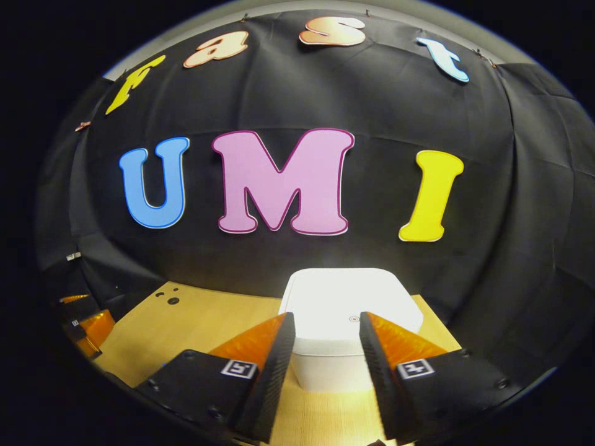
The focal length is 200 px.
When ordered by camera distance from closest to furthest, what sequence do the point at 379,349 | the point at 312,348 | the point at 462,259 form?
the point at 379,349 < the point at 312,348 < the point at 462,259

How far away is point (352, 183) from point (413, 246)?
292 millimetres

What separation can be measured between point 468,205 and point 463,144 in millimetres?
220

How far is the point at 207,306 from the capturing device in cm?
63.6

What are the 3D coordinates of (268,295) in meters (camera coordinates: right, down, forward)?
(-0.117, 0.305, 0.695)

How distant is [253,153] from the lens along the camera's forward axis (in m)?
0.448

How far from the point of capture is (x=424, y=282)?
1.906ft

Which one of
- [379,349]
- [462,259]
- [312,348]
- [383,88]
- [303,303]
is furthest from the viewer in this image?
[462,259]

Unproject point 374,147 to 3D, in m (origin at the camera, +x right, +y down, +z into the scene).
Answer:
(0.180, -0.209, 0.424)

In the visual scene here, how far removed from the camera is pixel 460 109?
1.112 feet

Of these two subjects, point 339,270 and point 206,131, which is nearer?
point 339,270

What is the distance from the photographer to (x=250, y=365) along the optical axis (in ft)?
0.214

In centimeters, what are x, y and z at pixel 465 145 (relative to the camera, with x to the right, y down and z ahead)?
(46.8, -26.5, 37.8)

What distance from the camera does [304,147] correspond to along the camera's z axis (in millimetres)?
438

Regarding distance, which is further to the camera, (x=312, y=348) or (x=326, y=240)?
(x=326, y=240)

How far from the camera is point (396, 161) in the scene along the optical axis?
1.410 ft

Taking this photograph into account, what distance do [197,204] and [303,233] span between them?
0.317m

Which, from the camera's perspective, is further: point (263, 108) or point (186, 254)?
point (186, 254)

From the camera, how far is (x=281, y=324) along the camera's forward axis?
0.122m

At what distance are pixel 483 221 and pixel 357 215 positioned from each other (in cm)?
46.2

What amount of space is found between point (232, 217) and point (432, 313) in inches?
29.58

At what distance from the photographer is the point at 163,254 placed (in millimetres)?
615

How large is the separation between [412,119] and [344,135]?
0.194 metres
